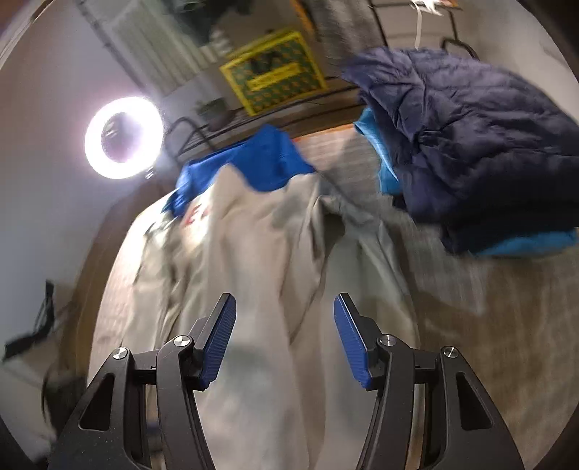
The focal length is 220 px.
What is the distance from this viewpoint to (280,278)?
0.227m

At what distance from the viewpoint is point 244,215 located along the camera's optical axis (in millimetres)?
269

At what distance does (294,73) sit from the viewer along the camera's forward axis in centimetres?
64.4

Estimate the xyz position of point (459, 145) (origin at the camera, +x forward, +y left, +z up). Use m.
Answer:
(0.094, -0.106, 0.058)

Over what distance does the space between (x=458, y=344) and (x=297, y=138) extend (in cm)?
38.5

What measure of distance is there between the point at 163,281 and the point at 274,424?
258 millimetres

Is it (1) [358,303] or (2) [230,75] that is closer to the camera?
(1) [358,303]

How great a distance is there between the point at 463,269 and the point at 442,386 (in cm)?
15.4

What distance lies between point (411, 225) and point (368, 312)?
0.099 meters

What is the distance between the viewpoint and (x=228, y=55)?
63.5 cm

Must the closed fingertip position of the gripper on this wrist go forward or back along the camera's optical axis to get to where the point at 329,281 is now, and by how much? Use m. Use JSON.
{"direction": "forward", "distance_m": 0.080}

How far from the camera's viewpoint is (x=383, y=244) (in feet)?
0.657

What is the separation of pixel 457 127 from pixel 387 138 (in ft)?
0.233

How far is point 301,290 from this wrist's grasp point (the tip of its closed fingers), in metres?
0.089

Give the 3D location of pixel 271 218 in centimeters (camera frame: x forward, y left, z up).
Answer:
(28.4, 1.6, 2.9)

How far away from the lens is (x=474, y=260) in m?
0.149

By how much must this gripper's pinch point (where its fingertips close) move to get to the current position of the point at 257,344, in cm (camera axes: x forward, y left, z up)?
(6.4, 2.7, -6.1)

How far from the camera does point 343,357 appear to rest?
6.47 inches

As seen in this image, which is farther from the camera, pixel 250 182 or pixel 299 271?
pixel 250 182

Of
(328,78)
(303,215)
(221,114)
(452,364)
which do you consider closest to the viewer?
(452,364)

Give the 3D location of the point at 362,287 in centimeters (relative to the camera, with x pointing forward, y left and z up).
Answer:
(19.2, -7.1, -4.2)

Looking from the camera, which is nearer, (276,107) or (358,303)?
(358,303)

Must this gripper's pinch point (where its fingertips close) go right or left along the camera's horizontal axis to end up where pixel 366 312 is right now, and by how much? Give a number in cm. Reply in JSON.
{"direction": "right", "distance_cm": 7.0}

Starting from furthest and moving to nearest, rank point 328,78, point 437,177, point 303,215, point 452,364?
point 328,78 → point 303,215 → point 437,177 → point 452,364

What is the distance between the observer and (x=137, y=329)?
0.945 ft

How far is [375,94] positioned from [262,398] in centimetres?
30.8

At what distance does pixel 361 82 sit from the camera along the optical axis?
0.191 m
